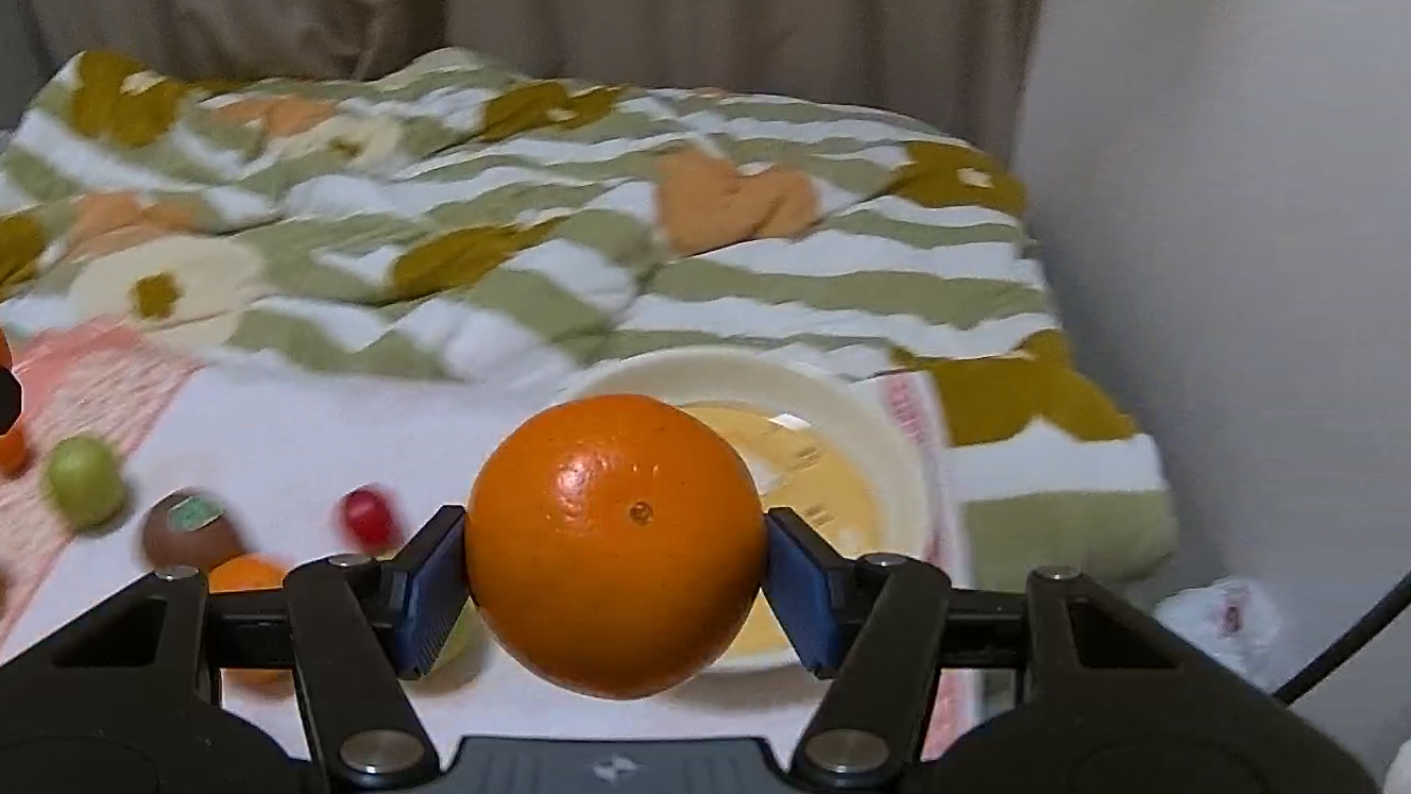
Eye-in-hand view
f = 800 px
### Which edge should a side-to-side scan start from, right or left, if the large orange at [614, 531] is meant to come ahead of the green apple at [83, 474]?
Right.

### In which direction, leftward or rightward from the camera, would a sideways sweep of the large orange at [614, 531] bring it into contact with the green apple?
Leftward.

### Pulled directly away from the camera, would the large orange at [614, 531] lead the way ahead of the green apple?
No.

### If a grayscale depth render shows close things white and distant things black, which would be blacker, the green apple or the large orange at [614, 531]?
The green apple.

